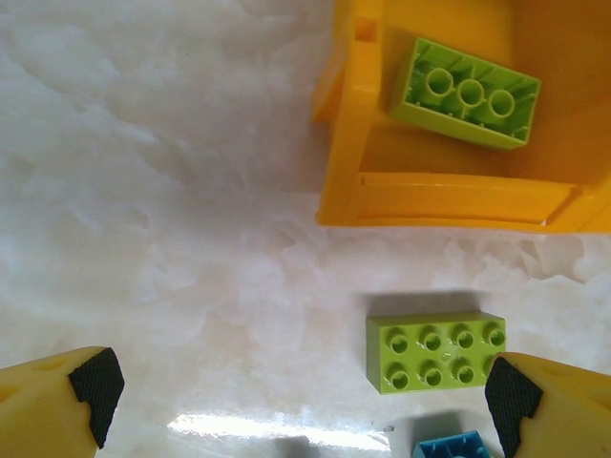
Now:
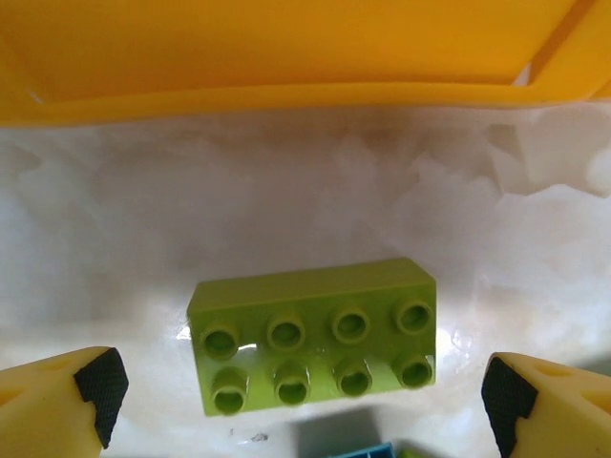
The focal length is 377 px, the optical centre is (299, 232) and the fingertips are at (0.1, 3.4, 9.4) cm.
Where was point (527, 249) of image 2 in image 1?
[545, 311]
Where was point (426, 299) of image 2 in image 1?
[502, 328]
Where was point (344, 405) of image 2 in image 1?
[442, 408]
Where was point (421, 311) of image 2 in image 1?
[499, 335]
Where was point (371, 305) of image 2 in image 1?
[474, 330]
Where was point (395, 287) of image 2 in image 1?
[486, 321]
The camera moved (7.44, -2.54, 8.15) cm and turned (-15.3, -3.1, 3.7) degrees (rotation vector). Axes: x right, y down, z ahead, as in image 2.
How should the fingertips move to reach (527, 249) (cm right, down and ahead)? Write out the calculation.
Same point in image 1: (545, 311)
Lens distortion: small
Without the rotation = (545, 311) rotated by (15.3, 3.1, -3.7) degrees = (573, 193)
Shift in y = 193 - 249 = -56 px
Pixels from centre = 193 - 232 = -39 px
Depth = (focal length × move down - pixels from centre × move ahead) / shift = (377 × (-2.54) - (-39) × 8.15) / (-56) = (-957.58 - (-317.85)) / (-56) = -639.73 / (-56) = 11.4 cm
Right of the camera = (x - centre x) × depth / focal length = (527 - 299) × 11.4 / 377 = 6.9 cm
Down from the camera = (y - centre y) × depth / focal length = (249 - 232) × 11.4 / 377 = 0.5 cm
From the fingertips = (right, down, depth) - fingertips = (6.9, 0.5, 11.4) - (0.1, 3.4, 9.4) = (6.8, -2.9, 2.0) cm
Between the fingers? no
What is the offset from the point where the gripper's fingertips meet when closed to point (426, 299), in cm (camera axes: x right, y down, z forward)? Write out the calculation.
Same point in image 1: (502, 328)
Lens distortion: small
Without the rotation = (502, 328) rotated by (15.3, 3.1, -3.7) degrees = (526, 213)
Shift in x = 526 - 426 = 100 px
Pixels from centre = 526 - 299 = 227 px
Depth = (focal length × move right - pixels from centre × move ahead) / shift = (377 × 7.44 - 227 × 8.15) / 100 = (2804.88 - 1850.05) / 100 = 954.83 / 100 = 9.5 cm
Right of the camera = (x - centre x) × depth / focal length = (426 - 299) × 9.5 / 377 = 3.2 cm
Down from the camera = (y - centre y) × depth / focal length = (299 - 232) × 9.5 / 377 = 1.7 cm
From the fingertips = (right, down, depth) - fingertips = (3.2, 1.7, 9.5) - (0.1, 3.4, 9.4) = (3.1, -1.7, 0.1) cm
Between the fingers? maybe
